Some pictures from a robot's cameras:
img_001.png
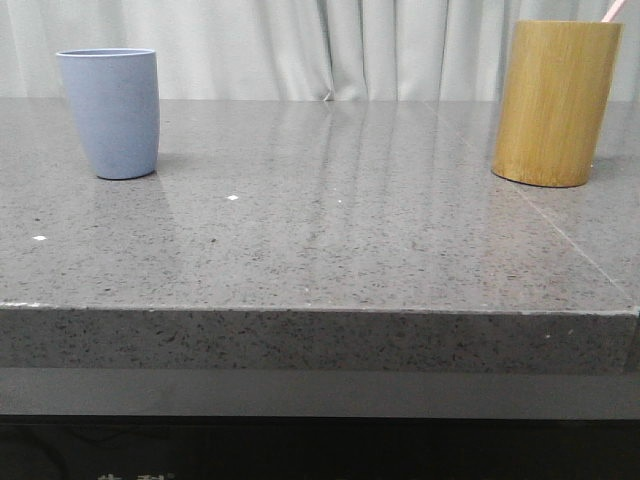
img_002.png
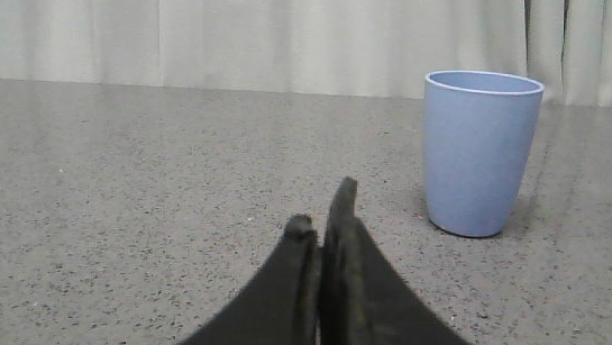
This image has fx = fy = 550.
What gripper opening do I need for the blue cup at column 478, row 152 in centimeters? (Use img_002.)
6.7 cm
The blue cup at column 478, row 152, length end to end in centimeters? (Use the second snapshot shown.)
12.2 cm
